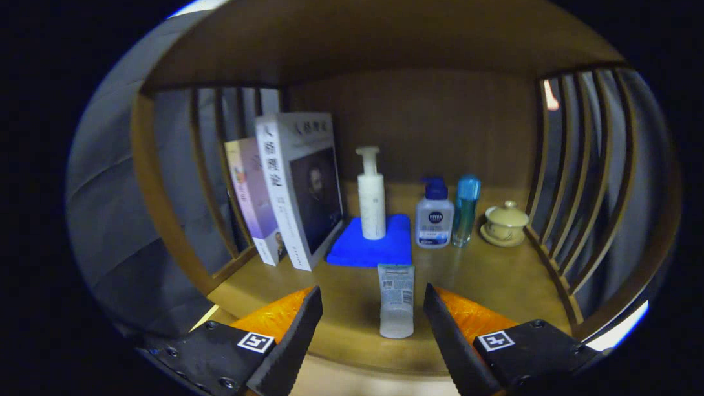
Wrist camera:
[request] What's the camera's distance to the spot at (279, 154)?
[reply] 25 cm
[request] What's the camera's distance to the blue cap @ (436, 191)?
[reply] 25 cm
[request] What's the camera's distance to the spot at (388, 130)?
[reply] 34 cm
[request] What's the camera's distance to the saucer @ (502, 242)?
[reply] 26 cm
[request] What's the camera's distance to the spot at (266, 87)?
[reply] 36 cm
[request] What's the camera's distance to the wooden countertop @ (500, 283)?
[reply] 20 cm
